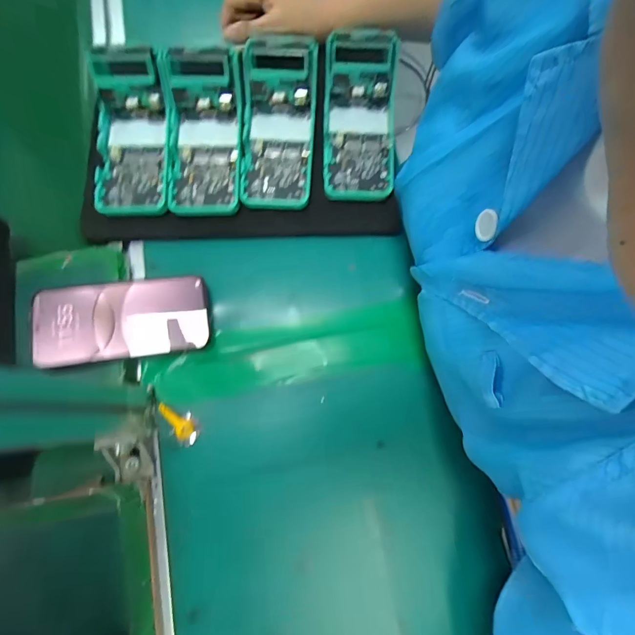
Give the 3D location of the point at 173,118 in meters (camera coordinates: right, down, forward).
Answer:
(-0.157, -0.216, 0.419)

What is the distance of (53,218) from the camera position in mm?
1346

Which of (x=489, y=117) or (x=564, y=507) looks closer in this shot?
(x=564, y=507)

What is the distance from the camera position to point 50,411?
0.226 m

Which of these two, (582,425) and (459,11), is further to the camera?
(459,11)

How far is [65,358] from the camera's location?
1.179ft

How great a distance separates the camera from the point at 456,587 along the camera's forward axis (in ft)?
1.344

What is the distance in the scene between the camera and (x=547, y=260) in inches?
7.90

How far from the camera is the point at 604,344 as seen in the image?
0.579 feet

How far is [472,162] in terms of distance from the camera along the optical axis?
26.3 cm

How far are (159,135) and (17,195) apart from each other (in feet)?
4.706

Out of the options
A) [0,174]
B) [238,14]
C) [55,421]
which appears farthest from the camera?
[0,174]

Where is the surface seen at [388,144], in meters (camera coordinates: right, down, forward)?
(0.079, -0.193, 0.429)

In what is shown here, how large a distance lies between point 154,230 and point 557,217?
38.3cm

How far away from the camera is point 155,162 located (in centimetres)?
43.2

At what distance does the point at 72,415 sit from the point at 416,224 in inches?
11.46

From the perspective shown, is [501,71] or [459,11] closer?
[501,71]

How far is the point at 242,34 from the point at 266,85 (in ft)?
0.277

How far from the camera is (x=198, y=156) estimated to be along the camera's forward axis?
42.3 cm

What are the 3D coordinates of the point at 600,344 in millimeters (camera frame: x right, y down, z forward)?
(131, 12, 178)

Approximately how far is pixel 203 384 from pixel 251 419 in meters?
0.063

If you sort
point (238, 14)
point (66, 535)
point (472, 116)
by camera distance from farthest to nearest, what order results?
1. point (238, 14)
2. point (66, 535)
3. point (472, 116)

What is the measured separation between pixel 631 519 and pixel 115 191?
19.25 inches
